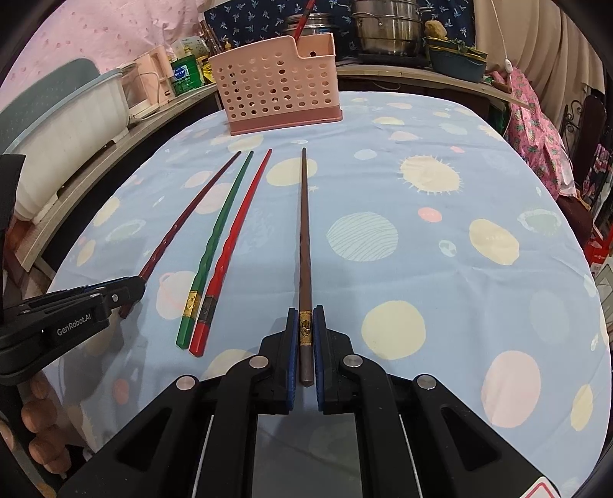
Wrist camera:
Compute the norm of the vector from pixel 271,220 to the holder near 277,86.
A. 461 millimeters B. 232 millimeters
B
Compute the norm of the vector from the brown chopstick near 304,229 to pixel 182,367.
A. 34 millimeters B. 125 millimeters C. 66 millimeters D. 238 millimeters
B
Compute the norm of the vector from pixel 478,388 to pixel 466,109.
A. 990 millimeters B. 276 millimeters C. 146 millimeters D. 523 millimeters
D
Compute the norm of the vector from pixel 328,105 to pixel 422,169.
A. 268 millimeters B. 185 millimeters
B
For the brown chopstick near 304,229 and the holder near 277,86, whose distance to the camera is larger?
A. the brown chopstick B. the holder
B
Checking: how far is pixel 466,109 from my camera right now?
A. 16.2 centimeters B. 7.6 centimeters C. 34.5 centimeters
C
